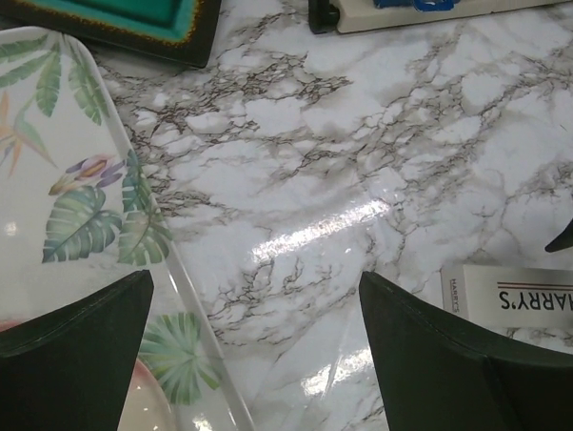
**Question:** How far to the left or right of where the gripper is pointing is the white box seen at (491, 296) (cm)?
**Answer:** Right 20.9 cm.

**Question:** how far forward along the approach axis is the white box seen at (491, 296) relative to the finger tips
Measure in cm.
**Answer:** 9.2 cm.

